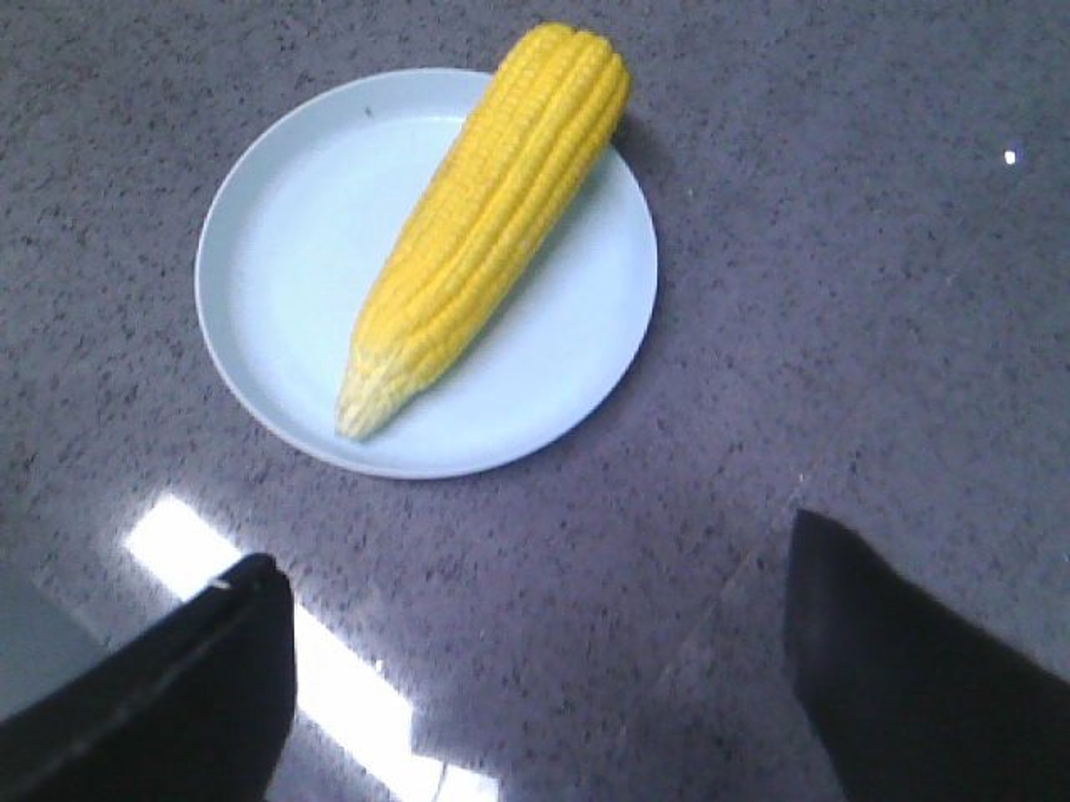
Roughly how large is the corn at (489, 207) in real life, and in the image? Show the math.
True size ~ 17.8 cm
Edge pixels: (350, 437), (595, 36)
Size in the image = sqrt((595 - 350)**2 + (437 - 36)**2) = 470 px
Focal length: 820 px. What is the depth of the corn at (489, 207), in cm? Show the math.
Distance = focal length * true size / size in the image = 820 * 17.8 / 470 = 31.1 cm
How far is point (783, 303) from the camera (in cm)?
35.0
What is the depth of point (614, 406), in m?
0.334
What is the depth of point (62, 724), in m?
0.074
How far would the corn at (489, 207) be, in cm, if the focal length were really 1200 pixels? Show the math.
Distance = focal length * true size / size in the image = 1200 * 17.8 / 470 = 45.4 cm
